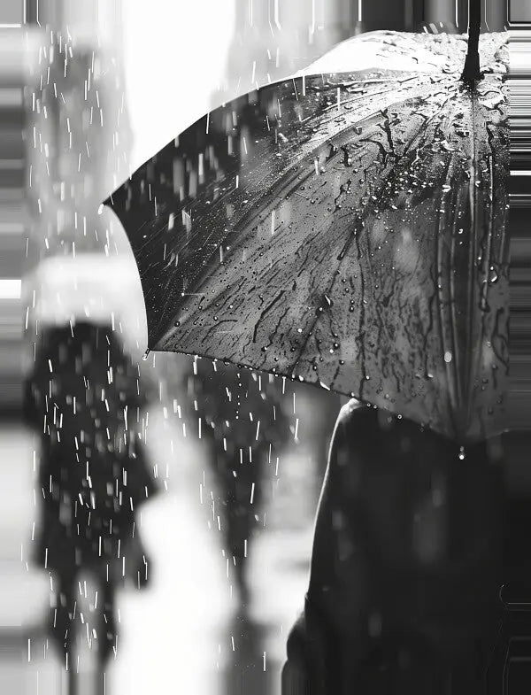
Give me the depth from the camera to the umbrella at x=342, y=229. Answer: About 6.2 feet.
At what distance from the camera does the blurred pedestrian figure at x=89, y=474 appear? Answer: About 14.5 feet.
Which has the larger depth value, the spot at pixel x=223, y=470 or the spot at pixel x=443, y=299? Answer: The spot at pixel x=223, y=470.
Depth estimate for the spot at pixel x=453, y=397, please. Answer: About 5.9 feet.
